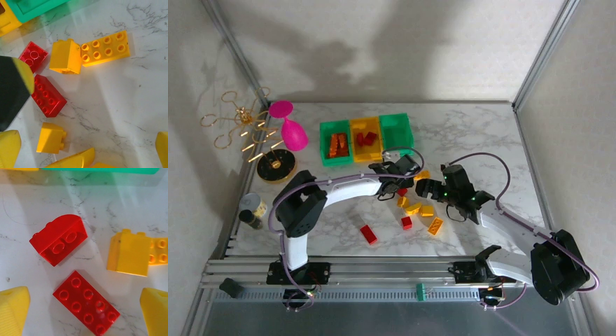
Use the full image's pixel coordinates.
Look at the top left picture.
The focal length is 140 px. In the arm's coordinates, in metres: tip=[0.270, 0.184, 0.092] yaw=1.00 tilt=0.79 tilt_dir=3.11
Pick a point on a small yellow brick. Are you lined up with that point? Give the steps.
Small yellow brick: at (50, 138)
Where the gripper would land if lowered vertically: (120, 129)
Gap right in the image: about -0.085 m
Gap up in the image: about -0.013 m
Image right, in the arm's axes = (cos(yaw), sin(yaw)) = (cos(1.00), sin(1.00)) = (0.540, 0.841)
Image up, in the arm's axes = (-sin(yaw), cos(yaw)) = (-0.841, 0.540)
Move = gap right * image right + gap up * image up = -0.085 * (0.540, 0.841) + (-0.013) * (-0.841, 0.540) = (-0.035, -0.079) m
Target = tip + move = (0.270, 0.184) + (-0.035, -0.079) = (0.235, 0.105) m
Length of the move = sqrt((-0.035)^2 + (-0.079)^2) = 0.086 m
Lined up (within 0.02 m)? 0.086 >= 0.02, so no
